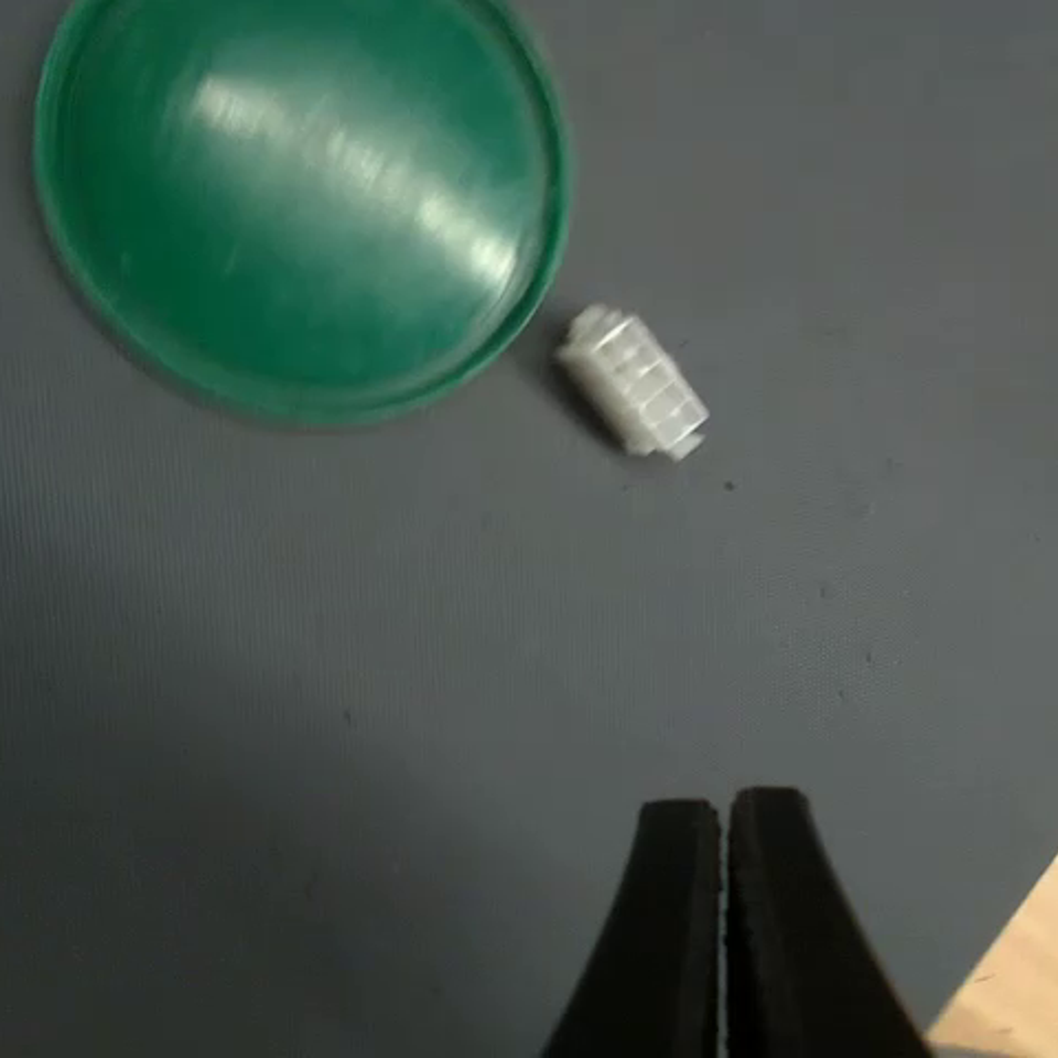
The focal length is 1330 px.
What is the longest dimension of the white terminal?
[a] 0.02m
[b] 0.03m
[c] 0.13m
[d] 0.06m
[b] 0.03m
